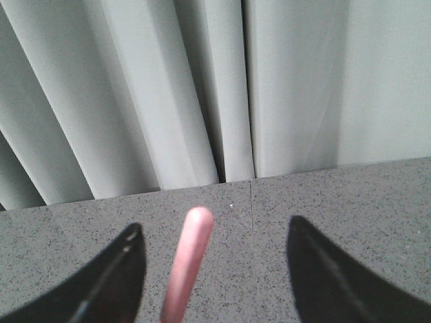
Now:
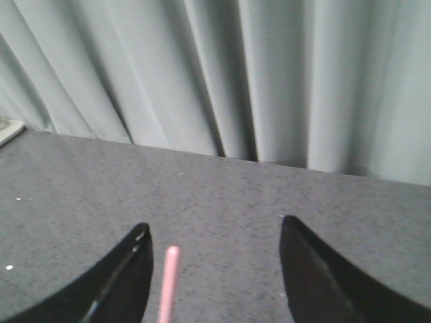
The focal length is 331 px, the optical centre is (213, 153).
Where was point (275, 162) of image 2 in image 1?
[62, 202]
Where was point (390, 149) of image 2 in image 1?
[157, 160]
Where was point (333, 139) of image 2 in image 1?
[100, 163]
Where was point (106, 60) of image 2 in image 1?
out of view
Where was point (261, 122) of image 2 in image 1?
[26, 161]
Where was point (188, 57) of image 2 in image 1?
out of view
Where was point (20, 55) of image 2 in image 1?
out of view
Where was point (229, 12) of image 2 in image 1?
out of view
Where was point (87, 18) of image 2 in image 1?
out of view
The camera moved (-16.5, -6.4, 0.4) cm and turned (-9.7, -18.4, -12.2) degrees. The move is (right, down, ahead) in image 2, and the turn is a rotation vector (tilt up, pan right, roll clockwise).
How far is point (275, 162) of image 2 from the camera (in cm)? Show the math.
Match in image 1: (62, 202)
Lens distortion: small
Corrected for the turn = (62, 202) rotated by (9.7, 18.4, 12.2) degrees = (177, 125)
Disparity in x = 177 - 275 = -98 px
Pixels from centre = 177 - 213 = -36 px
Depth = (focal length * move right - pixels from centre * move ahead) / disparity = (331 * (-16.5) - (-36) * 0.4) / (-98) = (-5461.5 - (-14.4)) / (-98) = -5447.1 / (-98) = 55.6 cm
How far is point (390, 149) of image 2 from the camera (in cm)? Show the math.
Match in image 1: (157, 160)
Lens distortion: small
Corrected for the turn = (157, 160) rotated by (9.7, 18.4, 12.2) degrees = (270, 103)
Disparity in x = 270 - 390 = -120 px
Pixels from centre = 270 - 213 = 57 px
Depth = (focal length * move right - pixels from centre * move ahead) / disparity = (331 * (-16.5) - 57 * 0.4) / (-120) = (-5461.5 - 22.8) / (-120) = -5484.3 / (-120) = 45.7 cm
